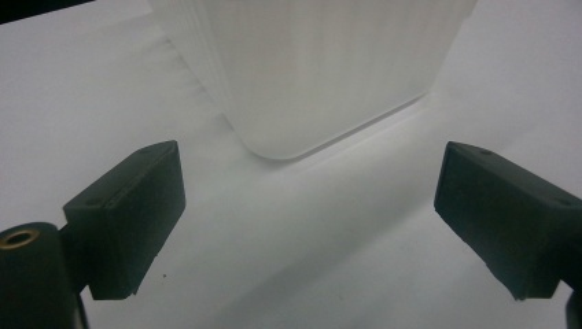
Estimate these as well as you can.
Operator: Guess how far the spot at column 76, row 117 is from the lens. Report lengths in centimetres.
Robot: 21 centimetres
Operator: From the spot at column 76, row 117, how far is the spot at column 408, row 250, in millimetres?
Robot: 234 millimetres
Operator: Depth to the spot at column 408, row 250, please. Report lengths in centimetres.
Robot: 13 centimetres
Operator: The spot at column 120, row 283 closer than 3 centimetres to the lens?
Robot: No
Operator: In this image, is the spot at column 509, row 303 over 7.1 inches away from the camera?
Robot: No
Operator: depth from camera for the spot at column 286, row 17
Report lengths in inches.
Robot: 4 inches
